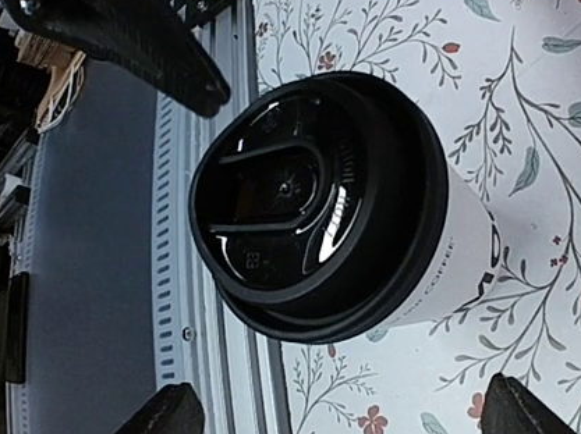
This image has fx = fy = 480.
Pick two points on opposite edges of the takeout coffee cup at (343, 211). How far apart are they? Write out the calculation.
Real size: about 7.6 cm
Edges: (216, 280), (443, 157)
Apparent size = sqrt((443 - 216)^2 + (280 - 157)^2) = 258 px
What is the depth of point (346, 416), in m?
0.238
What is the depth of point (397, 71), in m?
0.292
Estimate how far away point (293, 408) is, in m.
0.260
